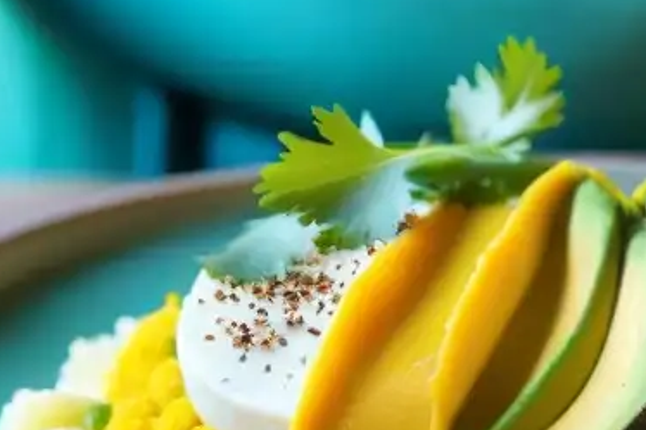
Measured along its longest side, the cilantro sprig seen at (398, 175) is about eight centimetres.
